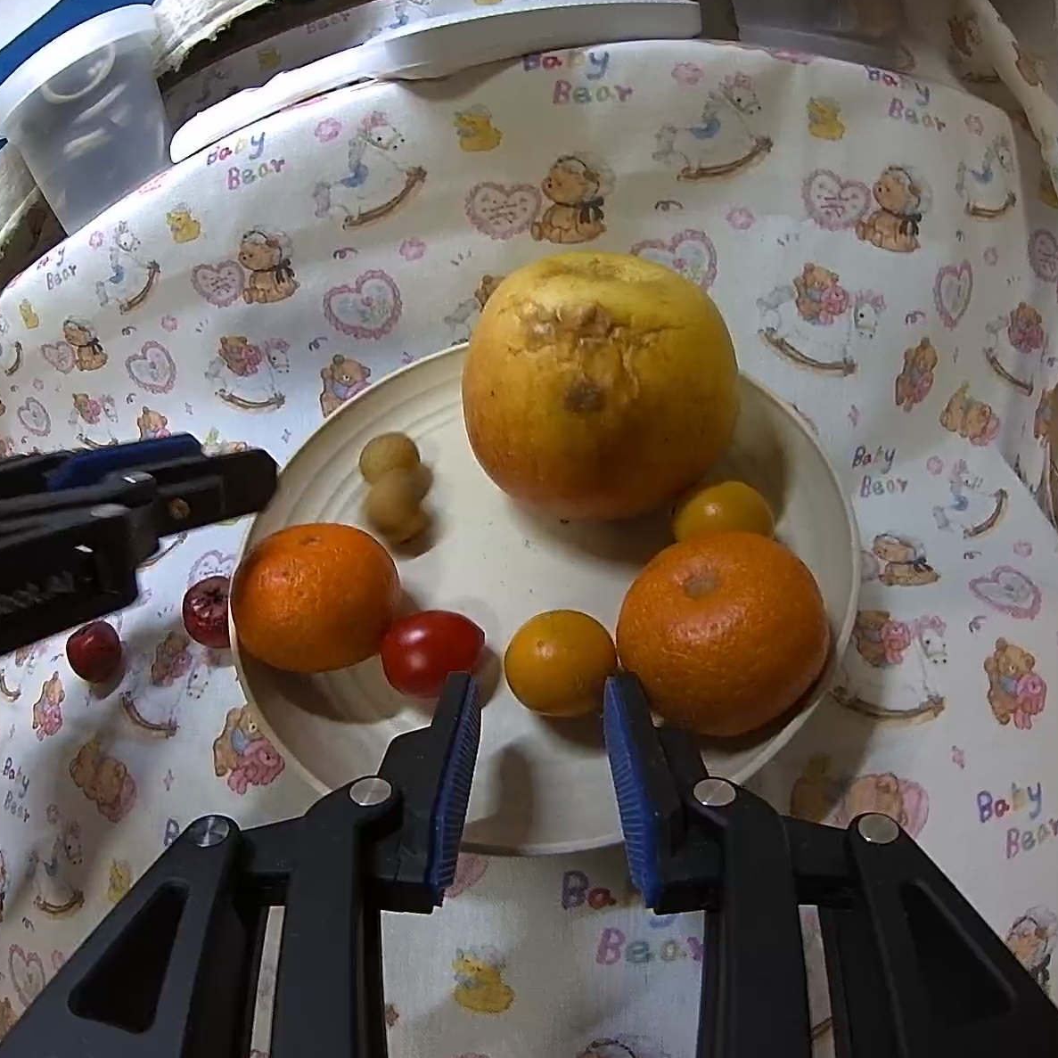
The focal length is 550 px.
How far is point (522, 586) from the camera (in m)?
0.17
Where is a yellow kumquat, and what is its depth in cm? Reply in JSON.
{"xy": [724, 512], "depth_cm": 14.4}
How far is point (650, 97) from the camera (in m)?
0.14
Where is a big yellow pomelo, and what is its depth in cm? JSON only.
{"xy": [599, 385], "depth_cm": 12.9}
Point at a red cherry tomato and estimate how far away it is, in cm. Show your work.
Location: (430, 651)
Endpoints: (386, 678), (469, 620)
Size in pixels = sqrt((469 - 386)^2 + (678 - 620)^2) = 101 px
True size: about 2.7 cm
Depth = focal length * true size / size in pixels = 550 * 2.7 / 101 = 14.7 cm
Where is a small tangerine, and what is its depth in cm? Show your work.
Location: (561, 661)
Endpoints: (538, 714), (580, 611)
Size in pixels = sqrt((580 - 538)^2 + (714 - 611)^2) = 111 px
True size: about 2.6 cm
Depth = focal length * true size / size in pixels = 550 * 2.6 / 111 = 12.9 cm
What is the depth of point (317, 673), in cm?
14.0
